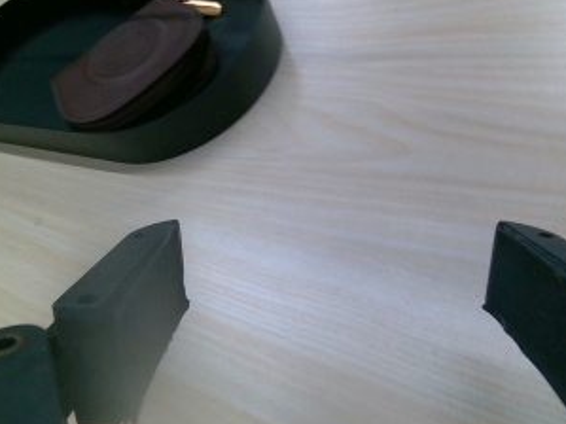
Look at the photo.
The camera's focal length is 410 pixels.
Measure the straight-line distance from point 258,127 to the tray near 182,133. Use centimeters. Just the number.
4.2
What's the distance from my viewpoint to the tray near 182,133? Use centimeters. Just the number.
23.0
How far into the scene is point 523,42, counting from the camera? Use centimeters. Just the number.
20.2
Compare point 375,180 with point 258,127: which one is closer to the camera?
point 375,180
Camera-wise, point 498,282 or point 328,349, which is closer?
point 498,282
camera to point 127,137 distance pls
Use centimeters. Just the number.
22.9
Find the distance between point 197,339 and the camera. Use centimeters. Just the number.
18.2
